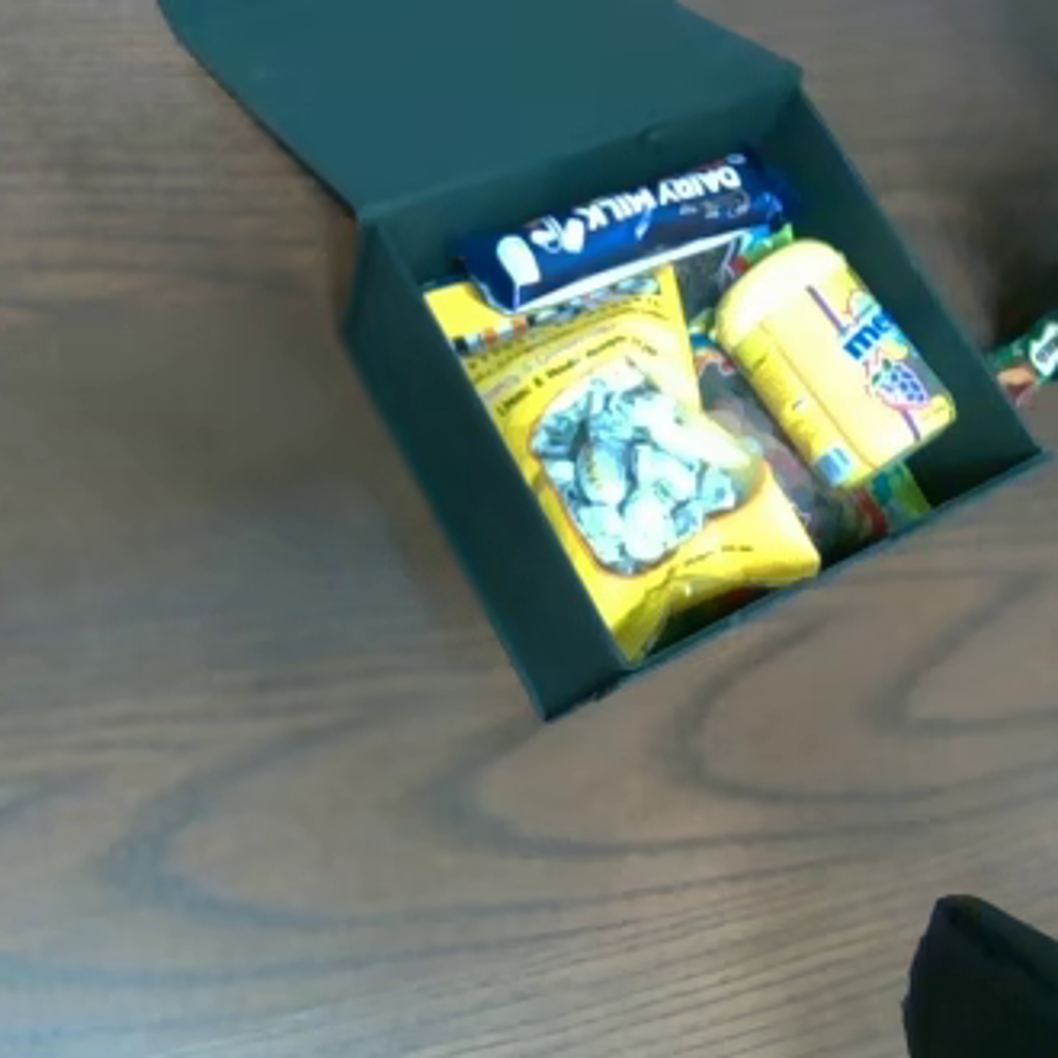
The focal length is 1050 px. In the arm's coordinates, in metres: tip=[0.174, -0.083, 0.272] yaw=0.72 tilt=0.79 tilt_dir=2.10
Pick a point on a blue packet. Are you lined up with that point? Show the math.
Blue packet: at (540, 261)
Going straight down, the gripper lands at: (261, 927)
Error right in the image: about 0.088 m
Error up in the image: about 0.245 m
Image right, in the arm's axes = (cos(yaw), sin(yaw)) = (cos(0.72), sin(0.72)) = (0.752, 0.659)
Image up, in the arm's axes = (-sin(yaw), cos(yaw)) = (-0.659, 0.752)
Move = error right * image right + error up * image up = 0.088 * (0.752, 0.659) + 0.245 * (-0.659, 0.752) = (-0.095, 0.242) m
Goal = tip + move = (0.174, -0.083) + (-0.095, 0.242) = (0.079, 0.159) m
Length of the move = sqrt((-0.095)^2 + 0.242^2) = 0.260 m
Lined up (within 0.02 m)? 0.260 >= 0.02, so no
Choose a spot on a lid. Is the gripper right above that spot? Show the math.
Lid: at (421, 94)
Going straight down, the gripper lands at: (261, 927)
Error right in the image: about 0.048 m
Error up in the image: about 0.355 m
Image right, in the arm's axes = (cos(yaw), sin(yaw)) = (cos(0.72), sin(0.72)) = (0.752, 0.659)
Image up, in the arm's axes = (-sin(yaw), cos(yaw)) = (-0.659, 0.752)
Move = error right * image right + error up * image up = 0.048 * (0.752, 0.659) + 0.355 * (-0.659, 0.752) = (-0.198, 0.299) m
Goal = tip + move = (0.174, -0.083) + (-0.198, 0.299) = (-0.024, 0.216) m
Length of the move = sqrt((-0.198)^2 + 0.299^2) = 0.359 m
Lined up (within 0.02 m)? 0.359 >= 0.02, so no
